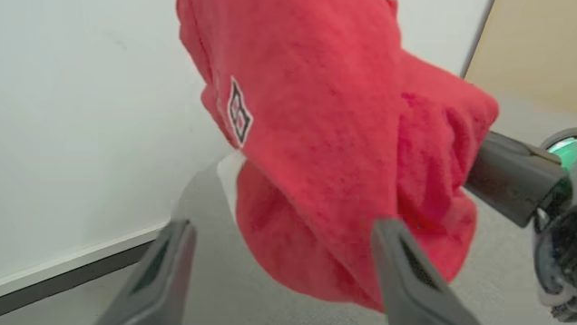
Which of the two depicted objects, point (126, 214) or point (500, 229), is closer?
point (500, 229)

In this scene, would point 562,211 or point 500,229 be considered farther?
point 500,229

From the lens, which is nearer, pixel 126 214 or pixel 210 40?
pixel 210 40

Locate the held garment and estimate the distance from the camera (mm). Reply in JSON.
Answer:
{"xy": [317, 106], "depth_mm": 136}

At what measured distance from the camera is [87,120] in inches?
26.34

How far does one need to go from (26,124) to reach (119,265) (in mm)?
333

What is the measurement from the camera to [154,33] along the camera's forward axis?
2.297ft

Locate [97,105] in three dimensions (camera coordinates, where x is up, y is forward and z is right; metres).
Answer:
(0.087, 0.673, -0.292)

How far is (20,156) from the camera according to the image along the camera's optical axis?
61.1 cm

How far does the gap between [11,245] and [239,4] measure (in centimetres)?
66.4

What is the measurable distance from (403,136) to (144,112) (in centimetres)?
66.2

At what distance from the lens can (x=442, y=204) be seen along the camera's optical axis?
5.67 inches

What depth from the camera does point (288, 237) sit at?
14.9 cm

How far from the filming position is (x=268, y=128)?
142 millimetres

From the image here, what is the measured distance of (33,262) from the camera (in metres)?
0.69

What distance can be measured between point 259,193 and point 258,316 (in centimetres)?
37.6

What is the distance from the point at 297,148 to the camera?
13.6cm

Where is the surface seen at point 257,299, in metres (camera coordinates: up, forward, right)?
(-0.155, 0.490, -0.035)
